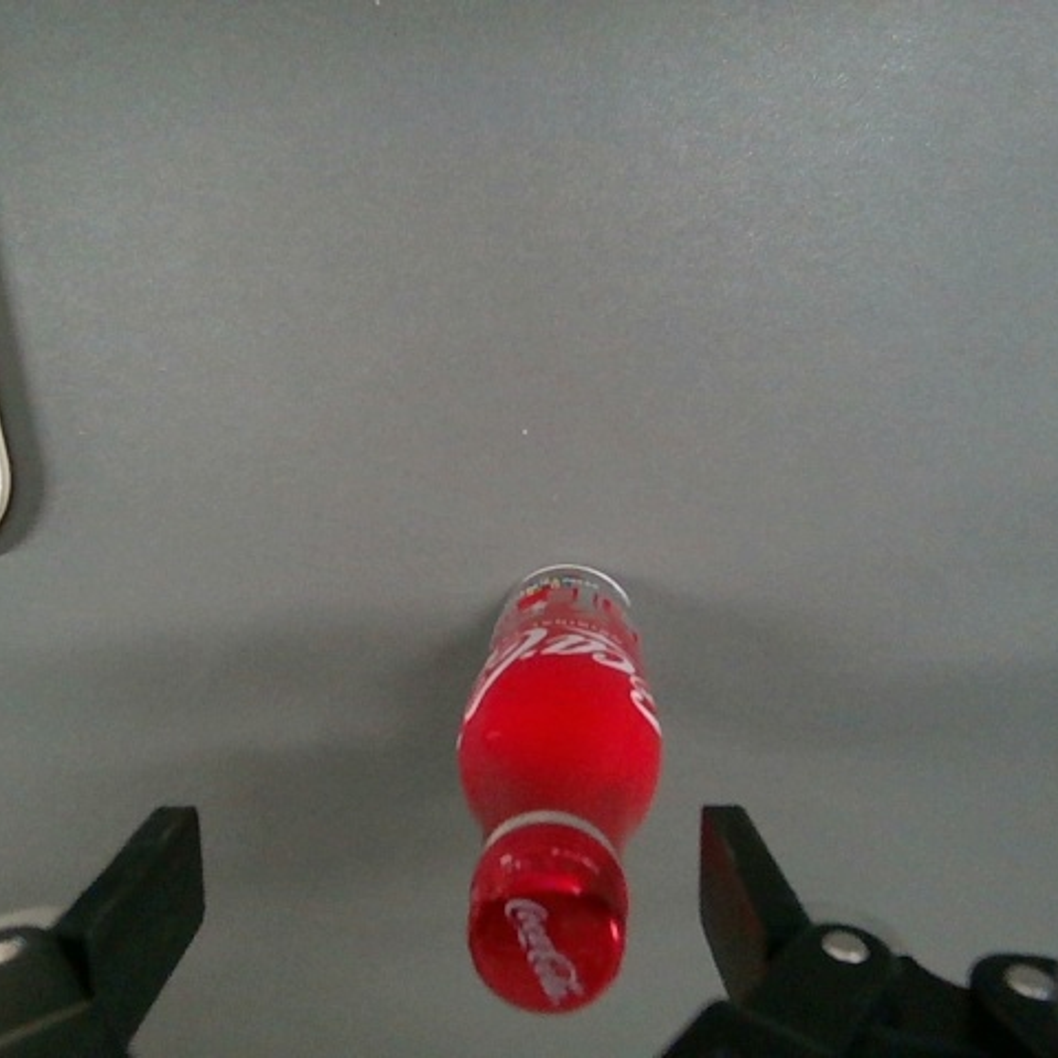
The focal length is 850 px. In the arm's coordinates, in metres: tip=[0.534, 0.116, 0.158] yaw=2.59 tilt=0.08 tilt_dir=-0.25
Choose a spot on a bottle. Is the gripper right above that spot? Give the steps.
Bottle: pixel (560, 732)
Where the gripper would land: (465, 736)
Error right in the image ≈ 0.022 m
Error up in the image ≈ 0.005 m
Image right, in the arm's axes = (cos(yaw), sin(yaw)) = (cos(2.59), sin(2.59)) = (-0.852, 0.524)
Image up, in the arm's axes = (-sin(yaw), cos(yaw)) = (-0.524, -0.852)
Move = error right * image right + error up * image up = 0.022 * (-0.852, 0.524) + 0.005 * (-0.524, -0.852) = (-0.021, 0.007) m
Target = tip + move = (0.534, 0.116) + (-0.021, 0.007) = (0.513, 0.123) m
Distance to move = sqrt((-0.021)^2 + 0.007^2) = 0.022 m
Lined up (within 0.02 m)? 0.022 >= 0.02, so no
